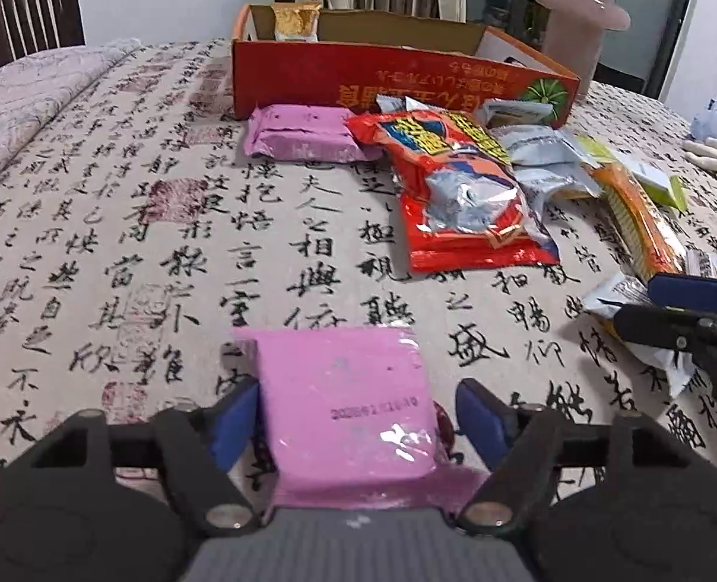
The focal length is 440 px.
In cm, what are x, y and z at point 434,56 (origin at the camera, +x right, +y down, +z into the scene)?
(6.1, -18.9, 31.9)

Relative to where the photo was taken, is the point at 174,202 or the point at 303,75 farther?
the point at 303,75

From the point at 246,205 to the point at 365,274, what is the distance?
8.7 centimetres

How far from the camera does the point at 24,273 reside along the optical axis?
0.188 metres

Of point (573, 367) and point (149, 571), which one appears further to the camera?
point (573, 367)

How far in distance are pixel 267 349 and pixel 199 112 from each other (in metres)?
0.283

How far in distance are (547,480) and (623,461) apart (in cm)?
1.6

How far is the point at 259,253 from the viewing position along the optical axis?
0.729 feet

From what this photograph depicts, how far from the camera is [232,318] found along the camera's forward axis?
0.190 meters

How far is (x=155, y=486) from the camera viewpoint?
0.412 feet

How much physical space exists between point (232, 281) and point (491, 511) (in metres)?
0.170

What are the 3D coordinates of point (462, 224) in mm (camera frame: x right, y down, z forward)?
(54, -35, 227)

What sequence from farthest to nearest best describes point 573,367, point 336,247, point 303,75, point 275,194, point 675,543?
point 303,75 > point 275,194 > point 336,247 > point 573,367 > point 675,543

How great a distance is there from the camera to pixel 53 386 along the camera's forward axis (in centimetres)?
14.9

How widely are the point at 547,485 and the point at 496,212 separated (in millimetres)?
183

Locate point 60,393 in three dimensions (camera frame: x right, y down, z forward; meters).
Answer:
(-0.121, 0.042, 0.148)

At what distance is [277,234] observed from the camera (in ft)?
0.769

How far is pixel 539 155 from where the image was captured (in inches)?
10.79

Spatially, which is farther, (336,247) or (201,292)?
(336,247)

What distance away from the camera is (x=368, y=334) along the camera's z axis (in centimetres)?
15.8

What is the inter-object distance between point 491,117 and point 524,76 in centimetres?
6.9

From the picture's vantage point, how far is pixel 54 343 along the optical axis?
0.538 ft

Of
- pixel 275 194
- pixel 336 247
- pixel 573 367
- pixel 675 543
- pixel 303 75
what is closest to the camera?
pixel 675 543
